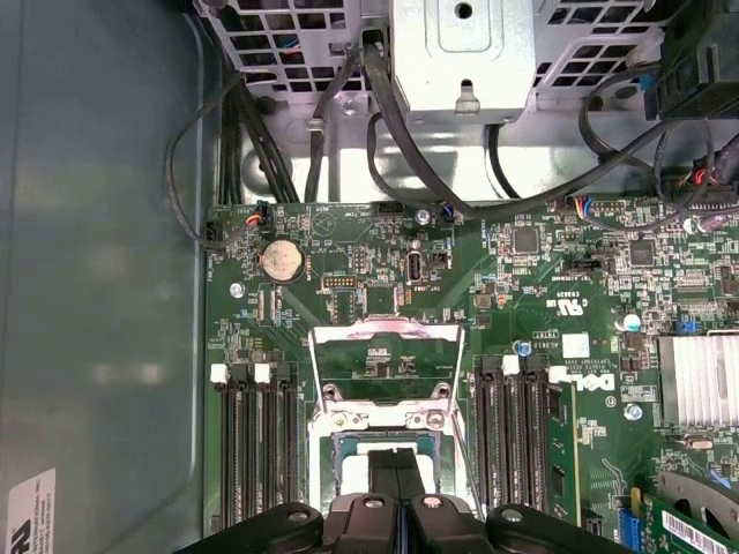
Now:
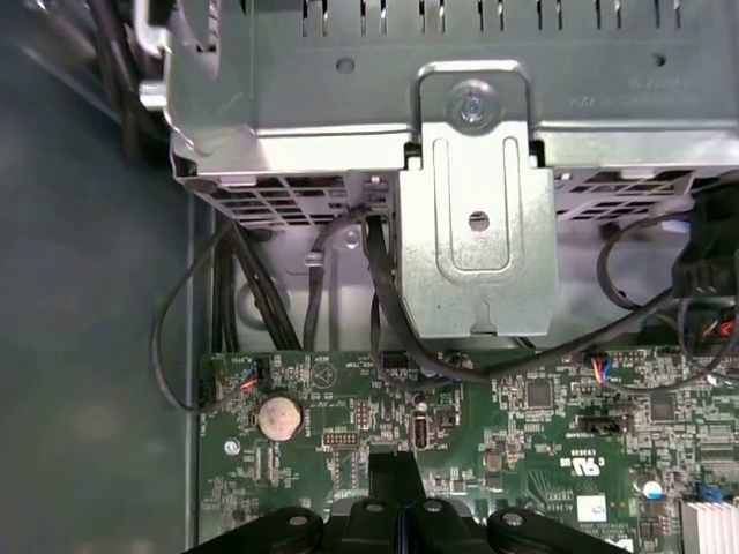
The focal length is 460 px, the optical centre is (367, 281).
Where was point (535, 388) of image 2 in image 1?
[522, 235]
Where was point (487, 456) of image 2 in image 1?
[478, 297]
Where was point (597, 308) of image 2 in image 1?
[580, 168]
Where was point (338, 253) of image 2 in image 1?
[338, 120]
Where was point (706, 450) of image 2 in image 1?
[682, 292]
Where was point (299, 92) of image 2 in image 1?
out of view
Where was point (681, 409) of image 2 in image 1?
[659, 254]
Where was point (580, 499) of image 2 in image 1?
[565, 337]
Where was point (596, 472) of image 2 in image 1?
[580, 312]
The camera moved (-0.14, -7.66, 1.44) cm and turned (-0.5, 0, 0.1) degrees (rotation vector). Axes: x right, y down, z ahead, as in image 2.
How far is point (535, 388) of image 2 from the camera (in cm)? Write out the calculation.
In image 1: (522, 235)
Lens distortion: small
Without the rotation = (522, 235) rotated by (0.5, 0, -0.1) degrees = (522, 231)
Parallax in y = 231 - 388 = -157 px
Pixels from centre = 231 - 281 = -50 px
Depth = (focal length · move down - pixels from centre · move ahead) / parallax = (460 · (-7.66) - (-50) · 1.44) / (-157) = (-3523.6 - (-72)) / (-157) = -3451.6 / (-157) = 22.0 cm
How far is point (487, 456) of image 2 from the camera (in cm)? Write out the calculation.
In image 1: (478, 297)
Lens distortion: small
Without the rotation = (478, 297) rotated by (0.5, 0, -0.1) degrees = (478, 293)
Parallax in y = 293 - 456 = -163 px
Pixels from centre = 293 - 281 = 12 px
Depth = (focal length · move down - pixels from centre · move ahead) / parallax = (460 · (-7.66) - 12 · 1.44) / (-163) = (-3523.6 - 17.28) / (-163) = -3540.88 / (-163) = 21.7 cm
